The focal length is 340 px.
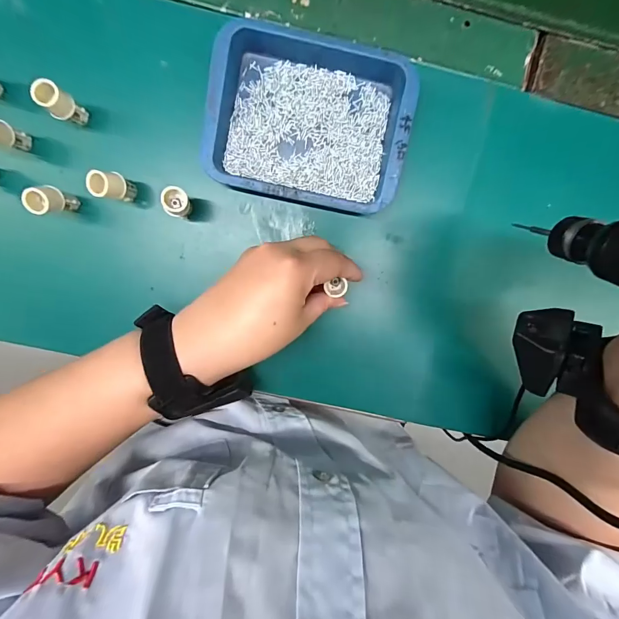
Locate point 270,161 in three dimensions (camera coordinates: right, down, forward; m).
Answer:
(-0.033, -0.124, 0.287)

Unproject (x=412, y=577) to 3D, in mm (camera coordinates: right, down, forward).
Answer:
(51, 134, 171)

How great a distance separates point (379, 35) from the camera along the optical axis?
0.279 meters

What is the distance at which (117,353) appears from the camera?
223 mm

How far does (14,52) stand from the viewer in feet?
0.894

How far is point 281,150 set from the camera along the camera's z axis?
0.287 metres

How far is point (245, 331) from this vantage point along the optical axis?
22.5 centimetres

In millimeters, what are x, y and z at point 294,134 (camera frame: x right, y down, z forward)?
(-12, -145, 284)

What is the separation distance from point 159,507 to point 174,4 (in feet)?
1.161

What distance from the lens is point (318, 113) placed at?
280mm

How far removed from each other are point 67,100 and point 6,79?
7.7 cm

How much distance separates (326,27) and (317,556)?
36.5cm

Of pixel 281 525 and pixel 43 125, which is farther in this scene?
pixel 43 125

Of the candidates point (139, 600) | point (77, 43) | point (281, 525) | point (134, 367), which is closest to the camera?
point (139, 600)

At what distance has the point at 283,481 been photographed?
7.94 inches

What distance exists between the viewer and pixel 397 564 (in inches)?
6.88

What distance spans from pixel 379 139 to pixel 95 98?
236 millimetres

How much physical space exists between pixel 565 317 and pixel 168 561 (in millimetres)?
245

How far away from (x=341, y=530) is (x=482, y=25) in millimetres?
386

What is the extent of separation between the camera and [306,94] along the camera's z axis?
0.915 ft

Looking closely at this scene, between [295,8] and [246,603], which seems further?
[295,8]

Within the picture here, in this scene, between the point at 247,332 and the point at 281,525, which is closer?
the point at 281,525

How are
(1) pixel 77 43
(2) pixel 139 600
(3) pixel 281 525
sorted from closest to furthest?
(2) pixel 139 600 < (3) pixel 281 525 < (1) pixel 77 43
